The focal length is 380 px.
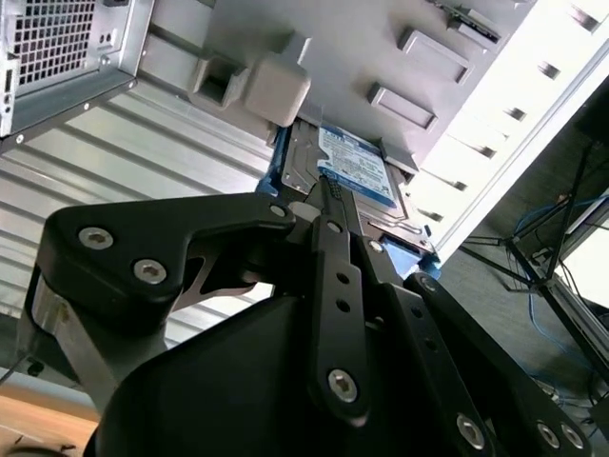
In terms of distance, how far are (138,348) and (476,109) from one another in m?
0.34

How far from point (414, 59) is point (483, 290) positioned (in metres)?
1.37

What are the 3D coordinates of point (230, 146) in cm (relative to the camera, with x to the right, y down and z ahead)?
(-6.9, -7.5, 35.6)

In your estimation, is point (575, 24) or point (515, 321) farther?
point (515, 321)

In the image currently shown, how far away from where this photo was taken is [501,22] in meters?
0.29

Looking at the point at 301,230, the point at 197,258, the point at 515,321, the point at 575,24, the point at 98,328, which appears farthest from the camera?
the point at 515,321

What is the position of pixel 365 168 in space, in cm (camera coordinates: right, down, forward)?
(4.6, -4.1, 27.7)

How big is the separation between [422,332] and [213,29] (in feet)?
0.97

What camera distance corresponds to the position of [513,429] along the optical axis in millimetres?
81

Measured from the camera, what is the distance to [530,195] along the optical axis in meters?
1.26

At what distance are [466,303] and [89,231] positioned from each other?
161.0cm

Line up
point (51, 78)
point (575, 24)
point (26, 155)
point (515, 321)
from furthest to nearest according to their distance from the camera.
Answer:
point (515, 321) → point (26, 155) → point (575, 24) → point (51, 78)

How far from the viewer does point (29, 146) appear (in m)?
0.36

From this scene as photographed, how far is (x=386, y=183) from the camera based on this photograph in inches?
10.80

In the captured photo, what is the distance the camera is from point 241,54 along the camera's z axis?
1.009ft

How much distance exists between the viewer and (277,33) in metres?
0.30

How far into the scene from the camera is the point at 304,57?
305 mm

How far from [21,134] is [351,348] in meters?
0.21

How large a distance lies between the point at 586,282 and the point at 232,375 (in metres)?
1.57

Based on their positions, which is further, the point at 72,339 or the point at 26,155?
the point at 26,155

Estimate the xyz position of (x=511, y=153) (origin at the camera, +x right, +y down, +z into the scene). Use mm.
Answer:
(194, -67, 349)

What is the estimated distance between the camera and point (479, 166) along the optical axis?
0.36m

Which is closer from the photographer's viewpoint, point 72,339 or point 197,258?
point 72,339
